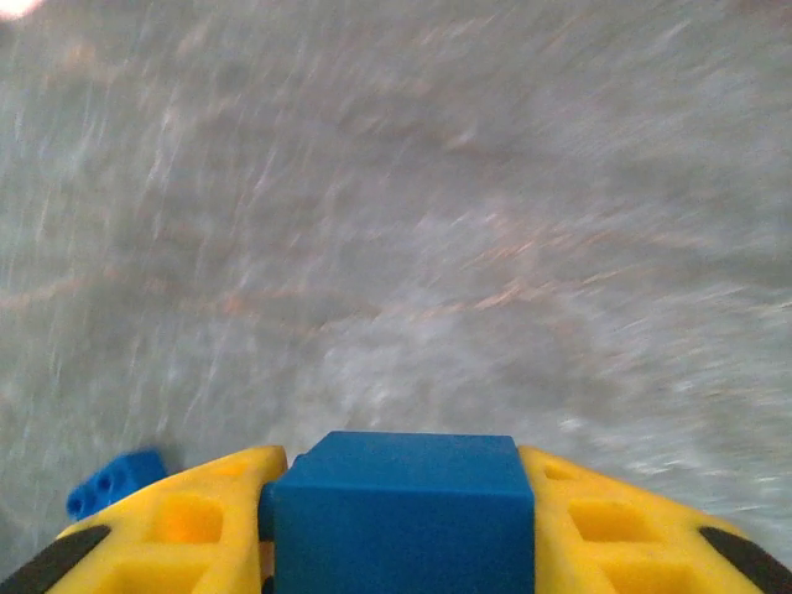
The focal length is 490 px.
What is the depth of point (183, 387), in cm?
21.6
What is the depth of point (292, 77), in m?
0.229
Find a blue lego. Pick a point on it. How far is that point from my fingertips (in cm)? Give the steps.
Where the fingertips would meet: pixel (402, 474), depth ≈ 9.3 cm
Blue lego: pixel (375, 512), depth ≈ 6.8 cm
Ahead = object depth - fingertip depth = 6.8 - 9.3 = -2.5 cm
Right of the fingertips ≈ -0.4 cm
Down from the fingertips ≈ -0.4 cm
Total distance = √(ahead² + right² + down²) = √((-2.5)² + (-0.4)² + (-0.4)²) = 2.6 cm
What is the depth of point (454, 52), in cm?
21.0
